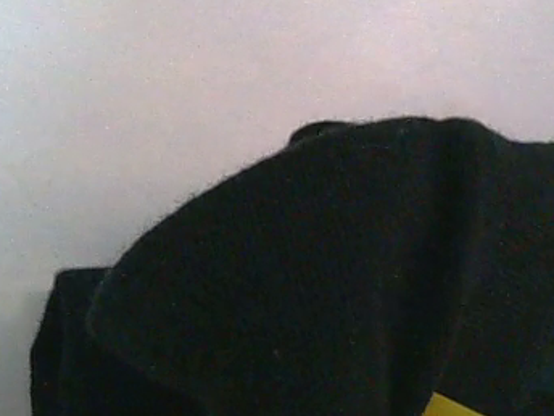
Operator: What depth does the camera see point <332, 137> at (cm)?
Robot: 7.6 centimeters.
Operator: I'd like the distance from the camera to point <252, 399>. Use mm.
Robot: Depth: 64 millimeters.
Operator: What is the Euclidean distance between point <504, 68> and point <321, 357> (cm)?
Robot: About 20.3 centimeters, straight-line.
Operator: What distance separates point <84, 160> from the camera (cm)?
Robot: It's roughly 15.0 centimeters from the lens.
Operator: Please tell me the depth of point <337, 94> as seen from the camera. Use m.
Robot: I'd say 0.191 meters.
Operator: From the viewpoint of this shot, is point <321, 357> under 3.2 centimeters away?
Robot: nope
